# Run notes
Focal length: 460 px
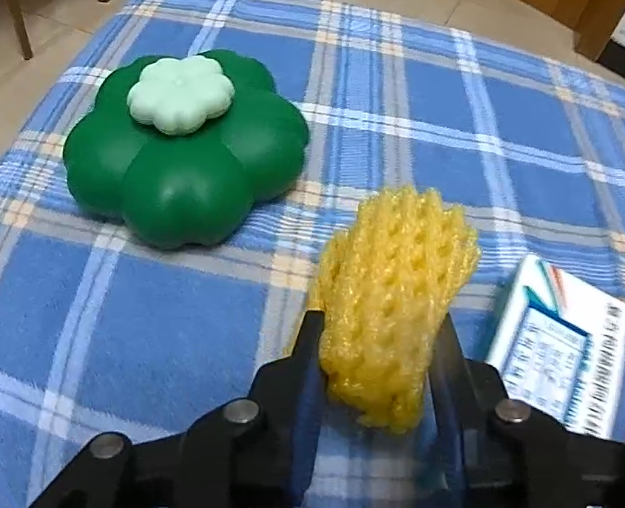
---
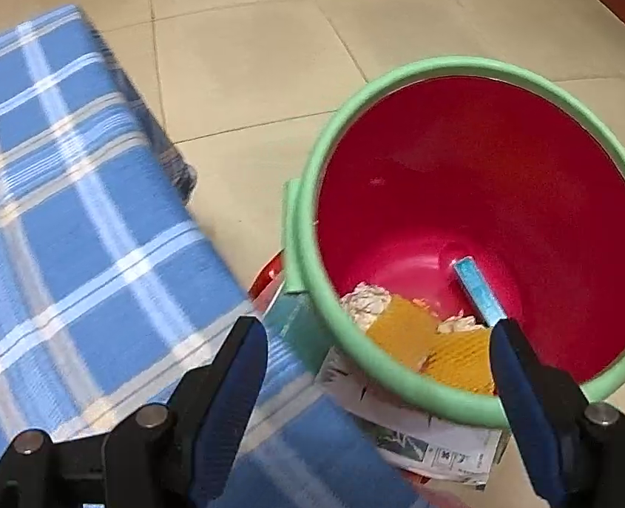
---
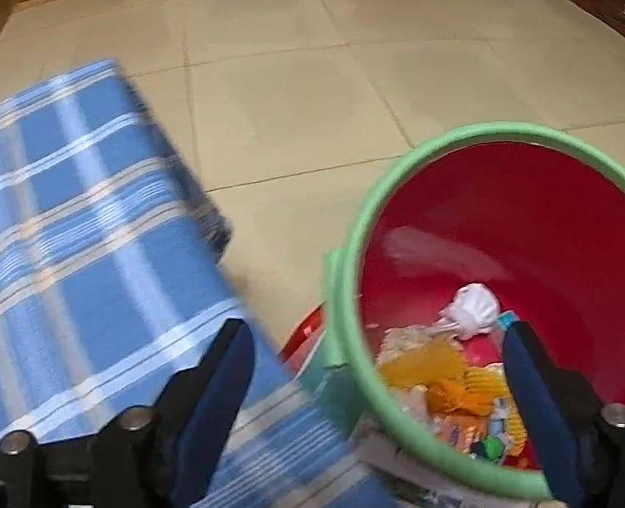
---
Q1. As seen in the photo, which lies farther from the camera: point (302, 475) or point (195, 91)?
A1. Point (195, 91)

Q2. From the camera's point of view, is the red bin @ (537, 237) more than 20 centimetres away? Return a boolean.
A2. True

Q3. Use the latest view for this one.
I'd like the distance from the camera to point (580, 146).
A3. About 27.8 centimetres

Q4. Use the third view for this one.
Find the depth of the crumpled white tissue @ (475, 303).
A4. About 45.0 centimetres

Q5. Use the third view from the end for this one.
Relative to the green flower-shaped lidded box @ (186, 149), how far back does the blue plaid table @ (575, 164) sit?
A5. About 6.1 centimetres

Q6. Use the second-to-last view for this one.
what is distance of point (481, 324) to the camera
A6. About 42.4 centimetres

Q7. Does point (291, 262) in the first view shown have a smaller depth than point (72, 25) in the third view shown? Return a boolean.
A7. True

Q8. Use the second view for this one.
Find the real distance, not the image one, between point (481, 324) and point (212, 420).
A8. About 39.0 centimetres

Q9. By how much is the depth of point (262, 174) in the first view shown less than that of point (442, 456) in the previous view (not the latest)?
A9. 25.0 centimetres

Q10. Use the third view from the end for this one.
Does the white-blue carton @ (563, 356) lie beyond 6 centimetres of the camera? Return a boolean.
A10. True

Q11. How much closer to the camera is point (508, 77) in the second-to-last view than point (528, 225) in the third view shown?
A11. 7.1 centimetres

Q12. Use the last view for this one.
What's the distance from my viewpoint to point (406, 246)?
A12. About 37.1 centimetres

